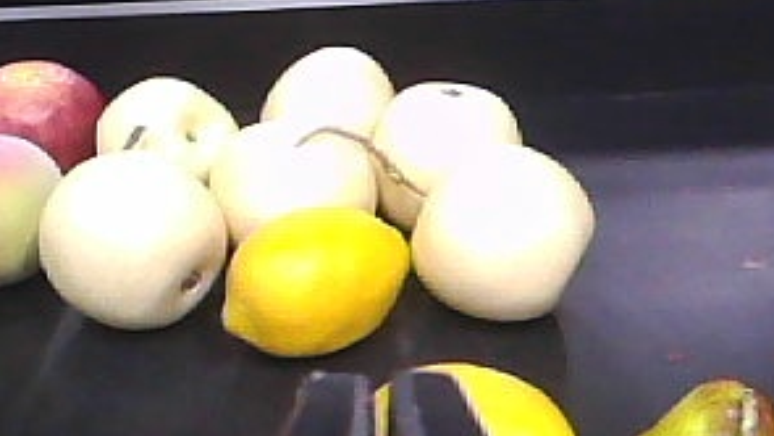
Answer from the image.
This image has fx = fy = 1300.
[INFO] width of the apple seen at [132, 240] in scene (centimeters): 8
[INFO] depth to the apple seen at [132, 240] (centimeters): 58
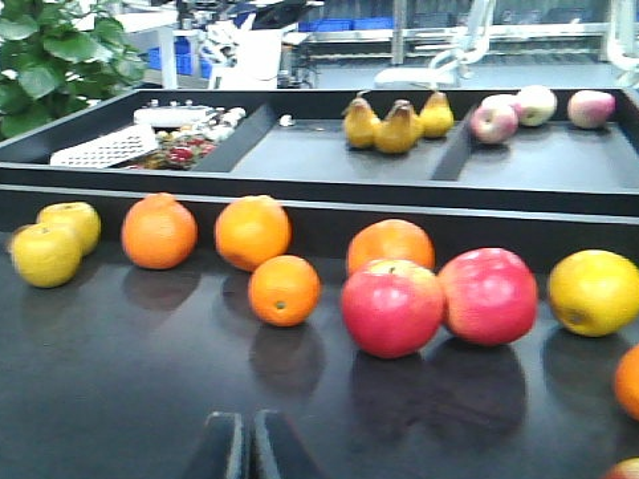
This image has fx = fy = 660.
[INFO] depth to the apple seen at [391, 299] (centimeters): 60
